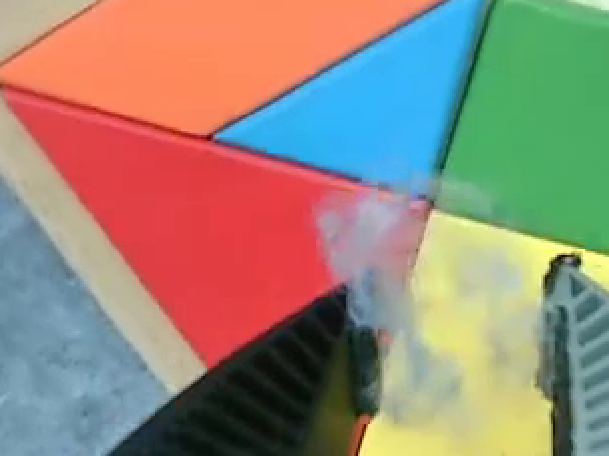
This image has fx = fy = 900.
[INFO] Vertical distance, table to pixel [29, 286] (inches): 0
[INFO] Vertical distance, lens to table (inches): 5
